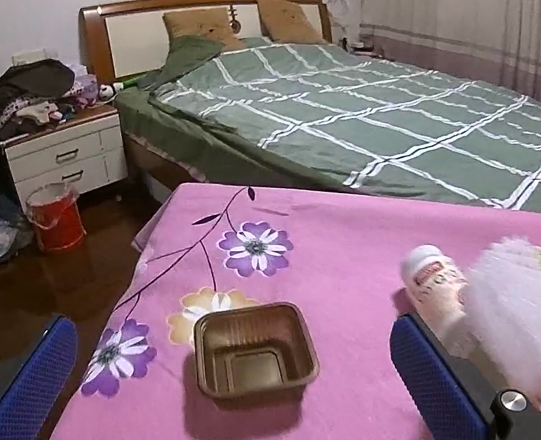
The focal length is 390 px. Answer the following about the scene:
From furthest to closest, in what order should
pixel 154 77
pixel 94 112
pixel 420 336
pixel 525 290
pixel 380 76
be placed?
pixel 380 76 > pixel 154 77 > pixel 94 112 > pixel 525 290 > pixel 420 336

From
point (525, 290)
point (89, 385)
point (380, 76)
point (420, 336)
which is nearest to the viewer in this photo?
point (420, 336)

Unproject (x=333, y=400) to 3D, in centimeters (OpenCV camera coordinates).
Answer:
(4.2, 11.3, 22.2)

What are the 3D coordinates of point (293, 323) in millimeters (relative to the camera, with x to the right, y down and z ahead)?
(16, 68, 249)

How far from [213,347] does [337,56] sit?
8.216 ft

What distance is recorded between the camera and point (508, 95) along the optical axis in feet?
5.939

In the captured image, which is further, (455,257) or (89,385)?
(455,257)

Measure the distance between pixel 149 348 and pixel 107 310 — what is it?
117.1 cm

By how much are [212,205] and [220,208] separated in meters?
0.011

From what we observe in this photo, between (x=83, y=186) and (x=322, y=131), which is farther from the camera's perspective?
(x=83, y=186)

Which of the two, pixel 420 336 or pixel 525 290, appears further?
pixel 525 290

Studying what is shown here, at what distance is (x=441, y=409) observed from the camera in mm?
79

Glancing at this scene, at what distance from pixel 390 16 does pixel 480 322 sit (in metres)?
3.500

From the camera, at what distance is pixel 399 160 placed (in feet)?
3.138

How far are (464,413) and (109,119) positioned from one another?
186.9cm

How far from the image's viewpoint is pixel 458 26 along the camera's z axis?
2552mm

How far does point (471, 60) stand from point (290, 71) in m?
1.671

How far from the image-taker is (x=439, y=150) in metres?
1.042

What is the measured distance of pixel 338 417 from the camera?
0.689 ft

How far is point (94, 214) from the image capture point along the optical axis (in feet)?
5.940

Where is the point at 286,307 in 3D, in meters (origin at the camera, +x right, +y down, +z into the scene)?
(0.011, 0.058, 0.253)

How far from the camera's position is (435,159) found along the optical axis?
983 millimetres

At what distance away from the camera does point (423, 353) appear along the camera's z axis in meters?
0.092
